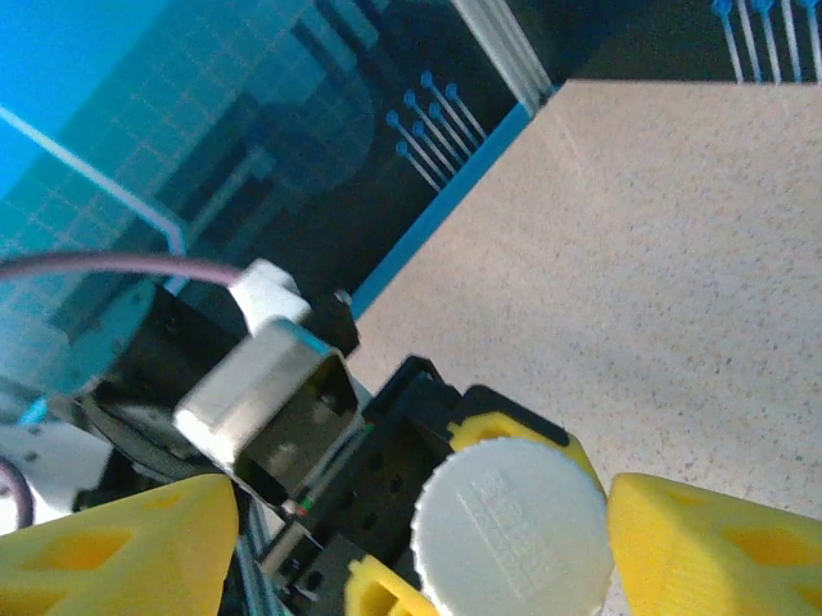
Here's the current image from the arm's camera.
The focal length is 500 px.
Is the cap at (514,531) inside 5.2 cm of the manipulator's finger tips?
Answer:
Yes.
